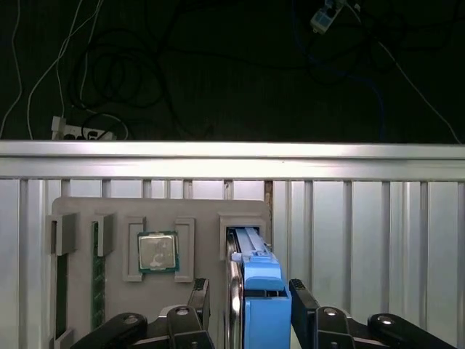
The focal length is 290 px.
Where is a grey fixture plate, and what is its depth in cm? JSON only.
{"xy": [203, 211], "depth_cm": 27.5}
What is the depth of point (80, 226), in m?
0.268
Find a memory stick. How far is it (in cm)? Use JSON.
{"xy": [97, 275], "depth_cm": 25.5}
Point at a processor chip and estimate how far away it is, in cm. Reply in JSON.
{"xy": [158, 252], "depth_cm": 26.1}
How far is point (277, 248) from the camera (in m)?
0.286
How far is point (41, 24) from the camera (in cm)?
110.9
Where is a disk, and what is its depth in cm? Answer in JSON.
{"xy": [263, 291], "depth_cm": 12.9}
